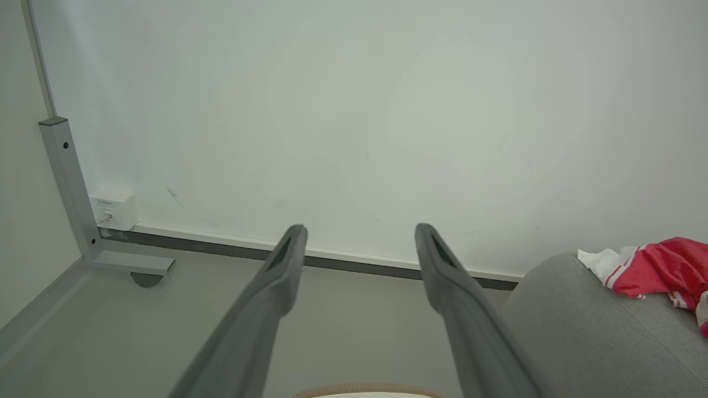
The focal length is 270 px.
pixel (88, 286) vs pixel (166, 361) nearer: pixel (166, 361)
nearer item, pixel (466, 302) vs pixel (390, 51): pixel (466, 302)
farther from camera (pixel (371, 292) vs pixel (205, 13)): pixel (371, 292)
